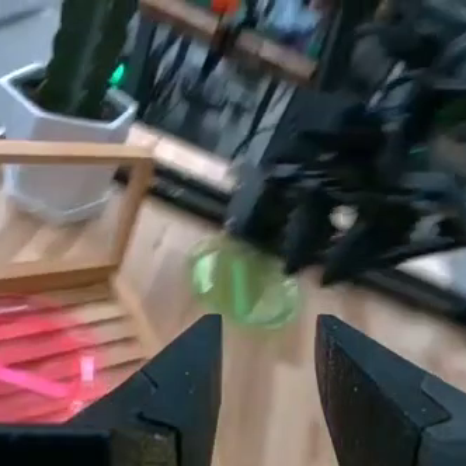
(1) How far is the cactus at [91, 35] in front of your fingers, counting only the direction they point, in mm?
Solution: about 402 mm
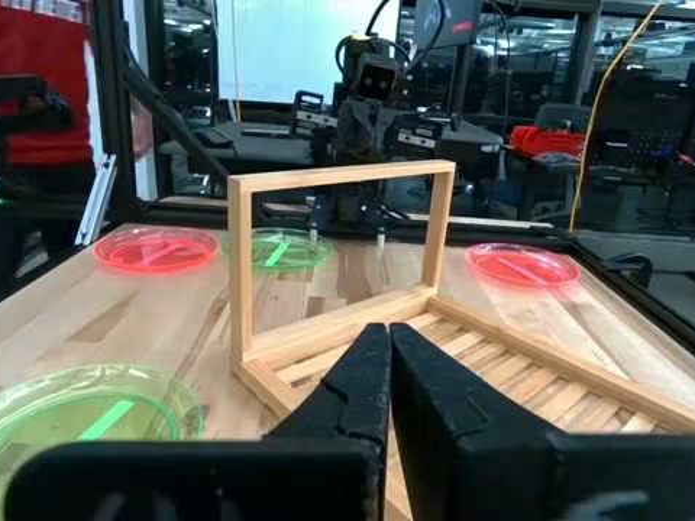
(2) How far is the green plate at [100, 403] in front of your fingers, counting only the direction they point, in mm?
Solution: about 199 mm
